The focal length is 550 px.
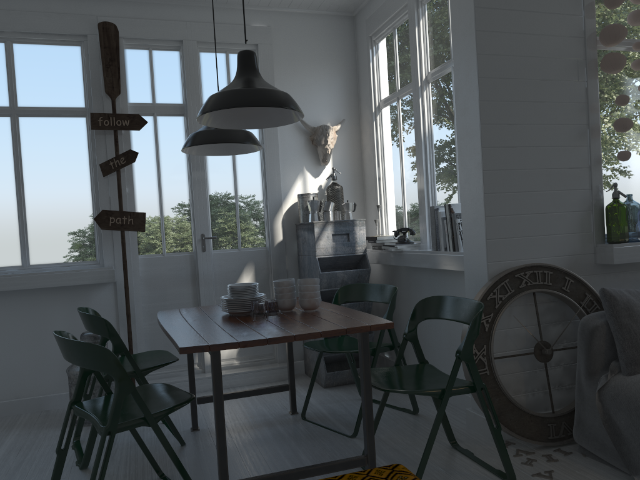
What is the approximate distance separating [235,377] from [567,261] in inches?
122

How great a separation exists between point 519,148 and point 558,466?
196cm

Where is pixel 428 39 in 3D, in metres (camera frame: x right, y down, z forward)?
(0.89, -1.73, 4.54)

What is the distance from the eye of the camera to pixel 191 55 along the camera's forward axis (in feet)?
17.2

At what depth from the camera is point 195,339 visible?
279 cm

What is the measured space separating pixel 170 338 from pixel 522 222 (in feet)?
7.68

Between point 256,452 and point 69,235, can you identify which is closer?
point 256,452

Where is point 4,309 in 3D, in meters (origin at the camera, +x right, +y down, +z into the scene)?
(-2.73, 0.52, 4.79)

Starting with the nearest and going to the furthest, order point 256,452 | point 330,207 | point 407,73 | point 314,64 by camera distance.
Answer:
point 256,452, point 407,73, point 330,207, point 314,64

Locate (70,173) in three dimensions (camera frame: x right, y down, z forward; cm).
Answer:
(-225, -69, 500)

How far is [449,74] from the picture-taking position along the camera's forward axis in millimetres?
4283

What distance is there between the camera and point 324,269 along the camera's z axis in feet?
17.2

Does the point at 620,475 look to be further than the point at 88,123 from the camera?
No

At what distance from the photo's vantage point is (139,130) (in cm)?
499

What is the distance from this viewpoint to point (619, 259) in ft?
12.2

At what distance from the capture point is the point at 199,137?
4220 mm

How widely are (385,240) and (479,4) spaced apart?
7.11ft

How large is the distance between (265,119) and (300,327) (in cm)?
148

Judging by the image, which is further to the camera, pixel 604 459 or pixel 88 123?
pixel 88 123

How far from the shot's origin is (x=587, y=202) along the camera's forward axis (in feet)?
12.5

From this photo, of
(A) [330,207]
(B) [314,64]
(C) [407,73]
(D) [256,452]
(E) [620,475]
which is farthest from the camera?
(B) [314,64]

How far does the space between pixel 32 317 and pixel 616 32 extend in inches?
200

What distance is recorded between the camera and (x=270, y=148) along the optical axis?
5496 mm
